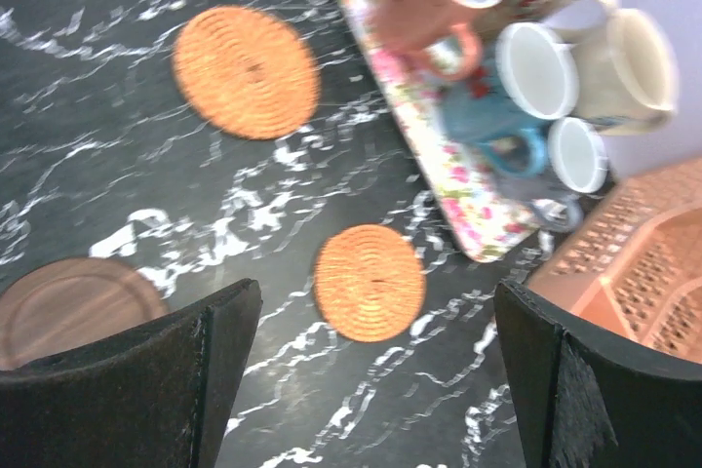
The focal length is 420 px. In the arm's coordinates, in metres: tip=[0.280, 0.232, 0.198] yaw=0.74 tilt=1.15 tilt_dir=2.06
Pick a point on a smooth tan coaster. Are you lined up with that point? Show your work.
Smooth tan coaster: at (242, 58)
Where the gripper would land if lowered vertically: (261, 310)
Gap right in the picture ≈ -0.028 m
Gap up in the picture ≈ 0.190 m
Picture right, in the arm's axes = (cos(yaw), sin(yaw)) = (cos(0.74), sin(0.74)) = (0.738, 0.674)
Picture up, in the arm's axes = (-sin(yaw), cos(yaw)) = (-0.674, 0.738)
Move = gap right × picture right + gap up × picture up = -0.028 × (0.738, 0.674) + 0.190 × (-0.674, 0.738) = (-0.149, 0.121) m
Goal = tip + move = (0.280, 0.232) + (-0.149, 0.121) = (0.131, 0.353) m
Length of the move = √((-0.149)² + 0.121²) = 0.192 m
Lined up (within 0.02 m)? 0.192 ≥ 0.02, so no
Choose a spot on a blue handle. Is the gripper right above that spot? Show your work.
Blue handle: at (531, 136)
Where the gripper would land if lowered vertically: (261, 310)
Gap right in the picture ≈ 0.191 m
Gap up in the picture ≈ 0.141 m
Picture right, in the arm's axes = (cos(yaw), sin(yaw)) = (cos(0.74), sin(0.74)) = (0.738, 0.674)
Picture up, in the arm's axes = (-sin(yaw), cos(yaw)) = (-0.674, 0.738)
Move = gap right × picture right + gap up × picture up = 0.191 × (0.738, 0.674) + 0.141 × (-0.674, 0.738) = (0.046, 0.233) m
Goal = tip + move = (0.280, 0.232) + (0.046, 0.233) = (0.326, 0.465) m
Length of the move = √(0.046² + 0.233²) = 0.237 m
Lined up (within 0.02 m)? 0.237 ≥ 0.02, so no
